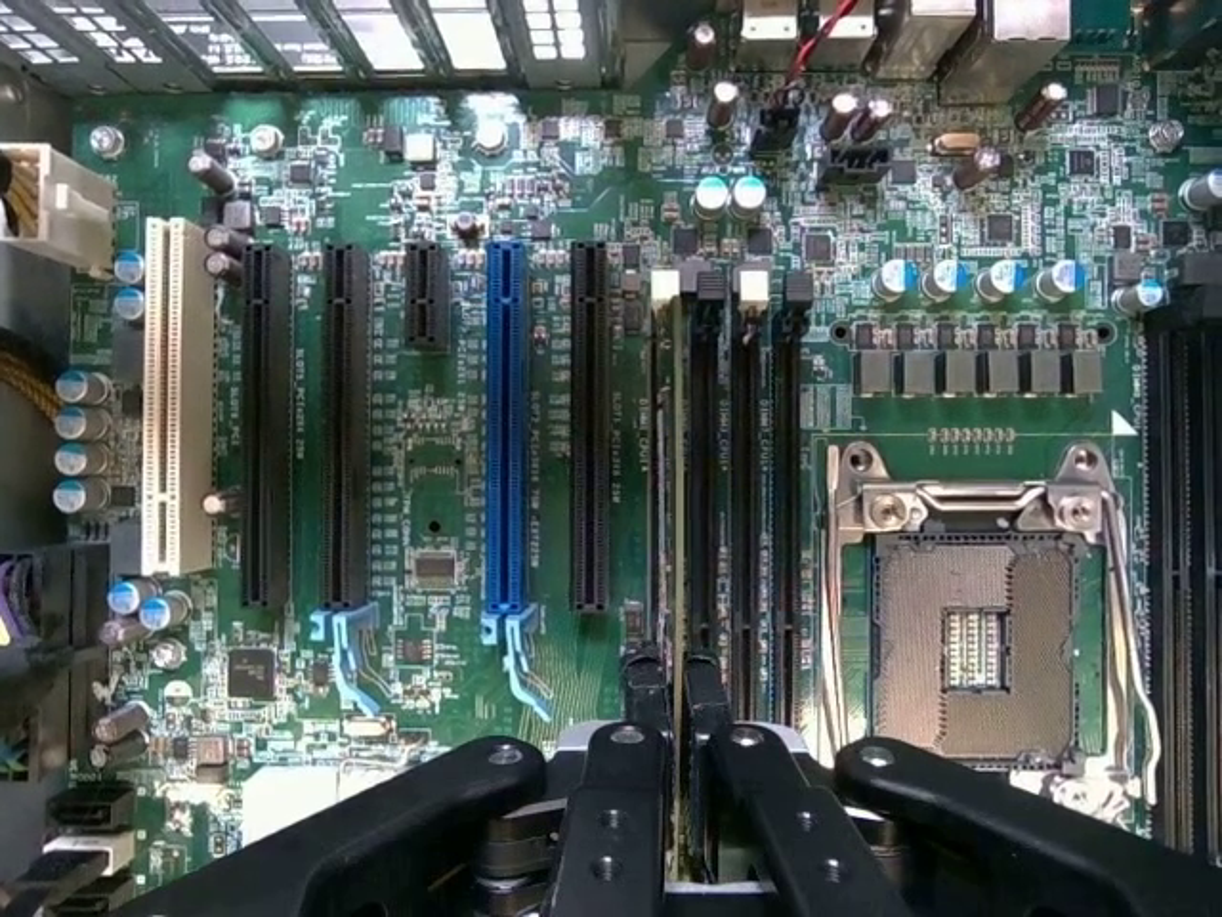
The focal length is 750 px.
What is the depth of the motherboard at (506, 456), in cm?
18.9
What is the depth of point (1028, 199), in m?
0.189
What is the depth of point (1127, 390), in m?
0.187
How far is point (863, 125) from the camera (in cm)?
18.3
